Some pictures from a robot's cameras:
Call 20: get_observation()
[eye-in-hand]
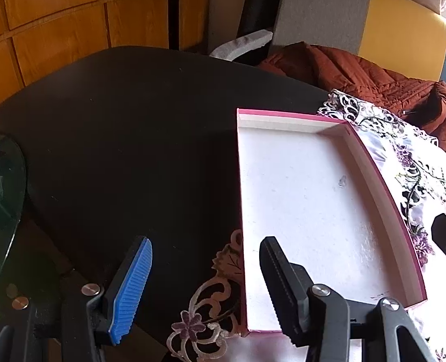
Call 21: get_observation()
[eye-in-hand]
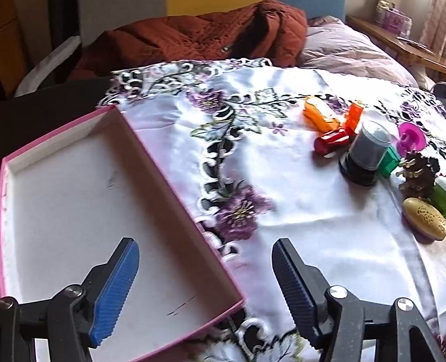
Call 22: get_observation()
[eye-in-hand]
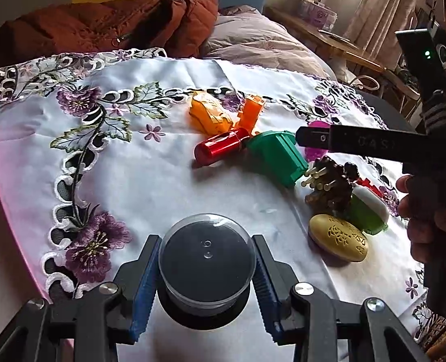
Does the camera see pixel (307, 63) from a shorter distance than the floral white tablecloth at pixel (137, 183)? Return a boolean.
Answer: False
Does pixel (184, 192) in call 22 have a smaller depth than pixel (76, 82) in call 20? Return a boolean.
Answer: True
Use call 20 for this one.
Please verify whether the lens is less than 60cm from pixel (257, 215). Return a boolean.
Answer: True
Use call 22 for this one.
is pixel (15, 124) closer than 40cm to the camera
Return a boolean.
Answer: True
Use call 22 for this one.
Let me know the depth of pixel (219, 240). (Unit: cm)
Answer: 10.5
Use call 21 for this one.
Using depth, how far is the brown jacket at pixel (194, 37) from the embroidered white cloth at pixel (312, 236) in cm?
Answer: 67.7
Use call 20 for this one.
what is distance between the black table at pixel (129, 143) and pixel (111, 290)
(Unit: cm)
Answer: 30.0
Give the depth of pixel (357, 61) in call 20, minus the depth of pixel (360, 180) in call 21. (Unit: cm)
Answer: 46.8
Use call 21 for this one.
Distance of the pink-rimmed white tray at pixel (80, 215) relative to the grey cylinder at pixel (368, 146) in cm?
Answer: 32.3
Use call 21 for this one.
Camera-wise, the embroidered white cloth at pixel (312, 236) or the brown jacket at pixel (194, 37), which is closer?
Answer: embroidered white cloth
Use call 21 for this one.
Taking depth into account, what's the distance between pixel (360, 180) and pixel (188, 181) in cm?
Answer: 20.4
